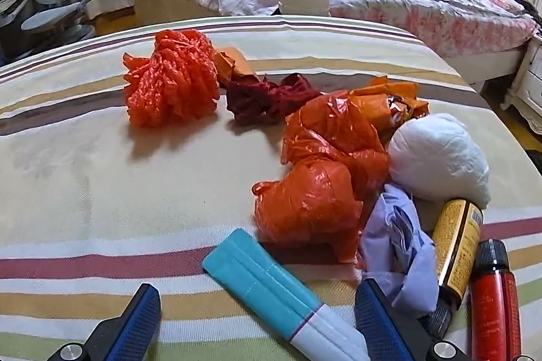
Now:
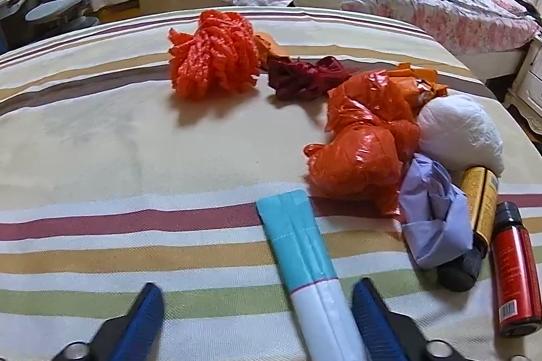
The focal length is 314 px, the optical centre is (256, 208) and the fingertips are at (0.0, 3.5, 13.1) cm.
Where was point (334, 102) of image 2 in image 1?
[290, 130]
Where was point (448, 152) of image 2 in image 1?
[424, 183]
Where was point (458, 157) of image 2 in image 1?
[435, 189]
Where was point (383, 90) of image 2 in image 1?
[341, 117]
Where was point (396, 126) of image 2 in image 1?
[358, 157]
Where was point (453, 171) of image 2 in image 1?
[431, 203]
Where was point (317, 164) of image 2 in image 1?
[261, 208]
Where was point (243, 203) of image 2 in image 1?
[187, 249]
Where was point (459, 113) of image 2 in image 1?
[436, 139]
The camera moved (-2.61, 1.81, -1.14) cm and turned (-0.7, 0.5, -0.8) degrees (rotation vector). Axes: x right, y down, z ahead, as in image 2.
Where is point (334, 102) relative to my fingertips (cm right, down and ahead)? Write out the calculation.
Same point in image 1: (290, 130)
Lens distortion: too large to triangulate
Depth ≈ 15.6 cm
Right of the camera ≈ 4.1 cm
Down from the camera ≈ -5.6 cm
From the fingertips = (right, down, depth) − fingertips = (4.1, -5.6, 15.6) − (0.0, 3.5, 13.1) = (4.1, -9.1, 2.5) cm
Is that point where the fingertips would close? no
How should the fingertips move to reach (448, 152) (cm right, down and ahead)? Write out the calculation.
Same point in image 1: (424, 183)
Lens distortion: too large to triangulate
Depth ≈ 14.6 cm
Right of the camera ≈ 10.5 cm
Down from the camera ≈ -3.1 cm
From the fingertips = (right, down, depth) − fingertips = (10.5, -3.1, 14.6) − (0.0, 3.5, 13.1) = (10.5, -6.6, 1.5) cm
Is that point where the fingertips would close? no
